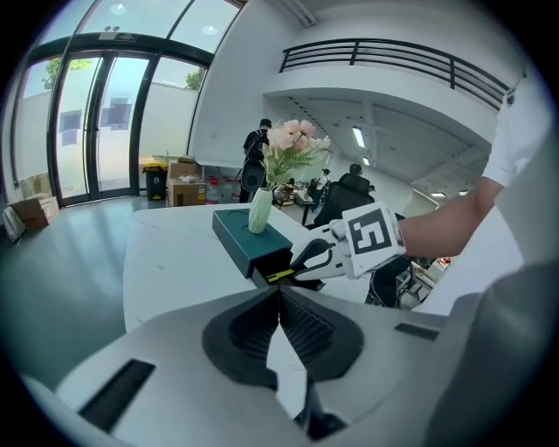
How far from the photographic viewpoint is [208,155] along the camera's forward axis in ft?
7.128

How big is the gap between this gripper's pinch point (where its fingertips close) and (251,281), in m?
0.229

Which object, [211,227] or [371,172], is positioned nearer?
[211,227]

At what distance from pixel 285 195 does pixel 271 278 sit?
3942 millimetres

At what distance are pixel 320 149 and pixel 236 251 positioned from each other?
333mm

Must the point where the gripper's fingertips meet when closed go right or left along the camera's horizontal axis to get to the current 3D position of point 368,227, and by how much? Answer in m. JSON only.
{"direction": "right", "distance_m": 0.108}

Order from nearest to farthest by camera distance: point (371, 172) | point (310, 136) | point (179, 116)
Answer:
point (310, 136)
point (179, 116)
point (371, 172)

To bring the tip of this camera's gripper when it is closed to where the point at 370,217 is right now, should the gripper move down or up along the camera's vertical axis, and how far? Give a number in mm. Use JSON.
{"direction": "up", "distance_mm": 60}

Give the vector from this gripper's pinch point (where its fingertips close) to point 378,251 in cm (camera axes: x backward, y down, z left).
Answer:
(-2.7, -1.9, -11.3)

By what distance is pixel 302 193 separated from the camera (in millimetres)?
4914

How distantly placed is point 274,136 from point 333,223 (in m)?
0.224

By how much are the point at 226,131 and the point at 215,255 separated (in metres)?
2.725

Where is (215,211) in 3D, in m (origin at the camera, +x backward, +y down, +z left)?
(-0.409, -0.036, 0.211)

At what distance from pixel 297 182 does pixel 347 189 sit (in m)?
3.972

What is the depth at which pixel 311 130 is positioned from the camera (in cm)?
27.1

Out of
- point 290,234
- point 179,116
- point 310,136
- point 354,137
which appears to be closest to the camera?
point 310,136

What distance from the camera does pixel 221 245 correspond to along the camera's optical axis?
1.256 feet

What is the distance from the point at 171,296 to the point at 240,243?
193 millimetres

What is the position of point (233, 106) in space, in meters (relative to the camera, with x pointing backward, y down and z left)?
(-1.946, -2.222, 0.867)

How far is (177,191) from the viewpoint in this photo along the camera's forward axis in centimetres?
148.0

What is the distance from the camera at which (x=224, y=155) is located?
7.818 ft

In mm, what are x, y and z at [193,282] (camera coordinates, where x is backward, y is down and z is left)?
(-248, 133, 190)

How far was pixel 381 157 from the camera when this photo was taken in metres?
3.802

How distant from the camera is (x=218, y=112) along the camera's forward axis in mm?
1854

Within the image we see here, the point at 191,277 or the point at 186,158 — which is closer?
the point at 191,277

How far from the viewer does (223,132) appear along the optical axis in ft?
6.944

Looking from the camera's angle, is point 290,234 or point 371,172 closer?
point 290,234
